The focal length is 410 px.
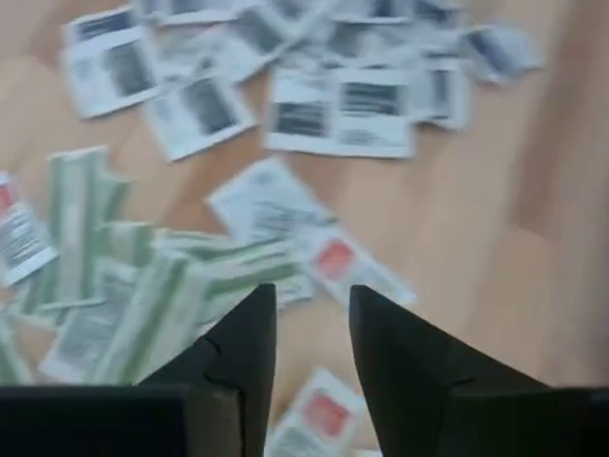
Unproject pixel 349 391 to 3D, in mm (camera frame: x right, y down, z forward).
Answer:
(23, 84, 213)

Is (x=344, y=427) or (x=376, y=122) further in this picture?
(x=376, y=122)

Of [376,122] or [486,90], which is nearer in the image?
[376,122]

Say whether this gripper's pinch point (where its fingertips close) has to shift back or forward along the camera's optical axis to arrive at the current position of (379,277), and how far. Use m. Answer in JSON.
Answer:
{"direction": "forward", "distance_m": 0.123}

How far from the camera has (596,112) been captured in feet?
0.935

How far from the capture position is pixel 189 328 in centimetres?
21.1

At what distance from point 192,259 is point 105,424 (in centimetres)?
19.1

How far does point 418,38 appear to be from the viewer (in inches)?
11.05

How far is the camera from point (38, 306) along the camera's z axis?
20.3cm

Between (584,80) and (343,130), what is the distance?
0.174m

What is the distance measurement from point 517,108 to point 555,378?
16.6cm

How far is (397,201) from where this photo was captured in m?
0.248

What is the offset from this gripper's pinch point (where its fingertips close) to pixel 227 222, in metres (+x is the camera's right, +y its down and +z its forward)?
(-0.045, -0.022, 0.117)

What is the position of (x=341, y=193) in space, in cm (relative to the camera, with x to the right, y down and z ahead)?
(2.1, -2.1, 24.5)

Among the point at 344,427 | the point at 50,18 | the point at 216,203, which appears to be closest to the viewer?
the point at 344,427

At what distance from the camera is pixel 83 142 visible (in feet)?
0.761

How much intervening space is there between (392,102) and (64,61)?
0.207 metres

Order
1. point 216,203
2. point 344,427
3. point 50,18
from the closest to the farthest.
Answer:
1. point 344,427
2. point 216,203
3. point 50,18

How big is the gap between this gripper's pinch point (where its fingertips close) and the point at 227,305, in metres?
0.118

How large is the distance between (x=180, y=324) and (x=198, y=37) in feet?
0.592

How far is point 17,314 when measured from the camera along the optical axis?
201 millimetres

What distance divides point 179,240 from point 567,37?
0.300m

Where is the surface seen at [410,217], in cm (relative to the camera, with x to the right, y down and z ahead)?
(6.1, -0.6, 24.6)

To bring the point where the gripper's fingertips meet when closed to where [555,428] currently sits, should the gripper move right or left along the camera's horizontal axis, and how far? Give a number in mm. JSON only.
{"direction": "right", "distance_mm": 21}

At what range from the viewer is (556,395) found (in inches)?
1.61

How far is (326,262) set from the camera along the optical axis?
230mm

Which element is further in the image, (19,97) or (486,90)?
(486,90)
